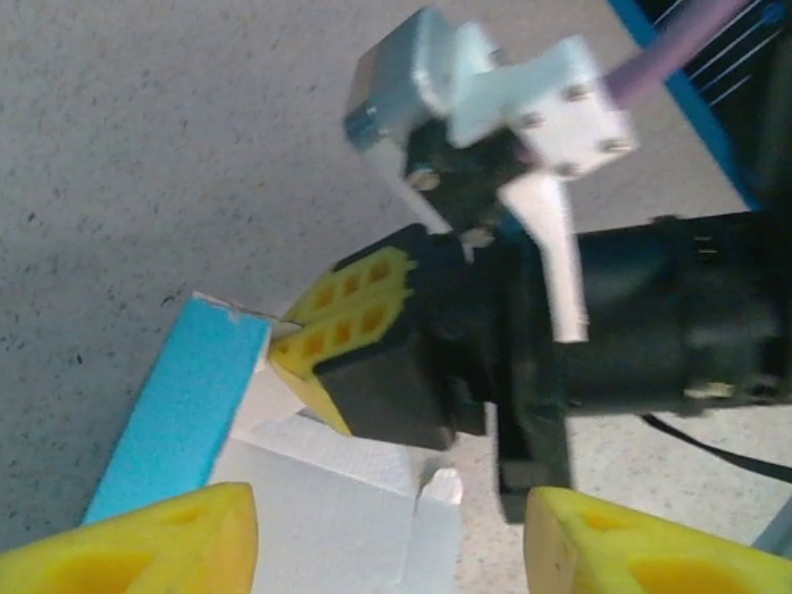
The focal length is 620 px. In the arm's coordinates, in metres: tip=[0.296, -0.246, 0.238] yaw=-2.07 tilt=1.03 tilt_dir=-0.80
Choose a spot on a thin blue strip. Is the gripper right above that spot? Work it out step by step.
Thin blue strip: at (184, 410)
Where the gripper would land: (166, 580)
Error right in the picture ≈ -0.021 m, after correcting for the viewing angle (in raw pixels, the point is right of the landing spot)
Error up in the picture ≈ 0.038 m
Picture right, in the arm's axes = (cos(yaw), sin(yaw)) = (cos(-2.07), sin(-2.07)) = (-0.479, -0.878)
Picture up, in the arm's axes = (-sin(yaw), cos(yaw)) = (0.878, -0.479)
Move = error right · picture right + error up · picture up = -0.021 · (-0.479, -0.878) + 0.038 · (0.878, -0.479) = (0.043, 0.000) m
Goal = tip + move = (0.296, -0.246) + (0.043, 0.000) = (0.339, -0.246) m
Length of the move = √(0.043² + 0.000²) = 0.043 m
Lined up (within 0.02 m)? 0.043 ≥ 0.02, so no
